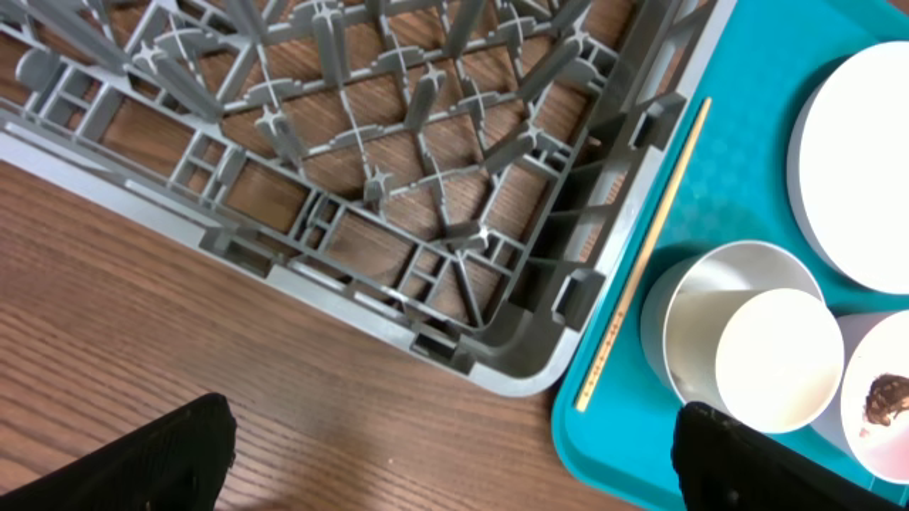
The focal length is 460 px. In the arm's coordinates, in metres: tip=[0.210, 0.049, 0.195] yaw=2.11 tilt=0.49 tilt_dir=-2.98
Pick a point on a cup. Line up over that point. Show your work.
Cup: at (869, 435)
Where the gripper would land: (406, 335)
Offset right in the picture ≈ 0.351 m
Offset up in the picture ≈ -0.097 m
Picture right, in the arm's axes = (cos(yaw), sin(yaw)) = (cos(2.11), sin(2.11)) = (-0.513, 0.858)
Picture up, in the arm's axes = (-sin(yaw), cos(yaw)) = (-0.858, -0.513)
Move = offset right × picture right + offset up × picture up = 0.351 × (-0.513, 0.858) + (-0.097) × (-0.858, -0.513) = (-0.097, 0.351) m
New position = tip + move = (0.210, 0.049) + (-0.097, 0.351) = (0.113, 0.400) m
Distance to move = √((-0.097)² + 0.351²) = 0.364 m
Lined up already (within 0.02 m)? 0.364 ≥ 0.02, so no
